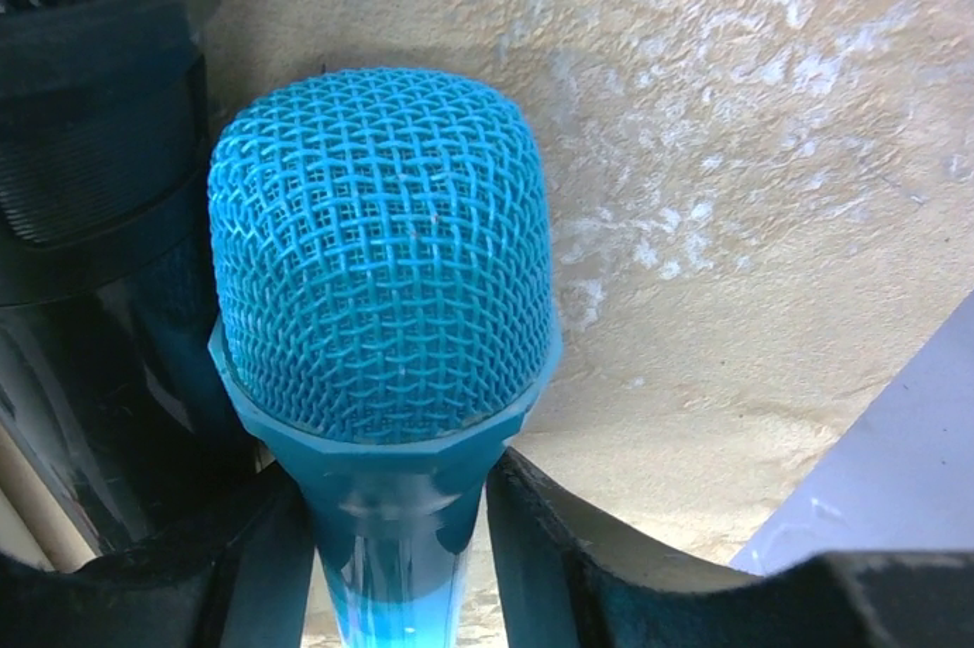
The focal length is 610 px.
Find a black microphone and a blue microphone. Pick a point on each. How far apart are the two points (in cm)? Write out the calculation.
Black microphone: pixel (11, 169), depth ≈ 5.6 cm
Blue microphone: pixel (381, 254), depth ≈ 6.8 cm
Gap across the image ≈ 3.4 cm
Depth gap = 6.8 − 5.6 = 1.2 cm
Straight-line distance = √(gap across the image² + depth gap²) = √(3.4² + 1.2²) = 3.6 cm
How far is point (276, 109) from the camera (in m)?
0.073
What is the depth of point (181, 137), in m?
0.068
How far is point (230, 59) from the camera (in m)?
0.089
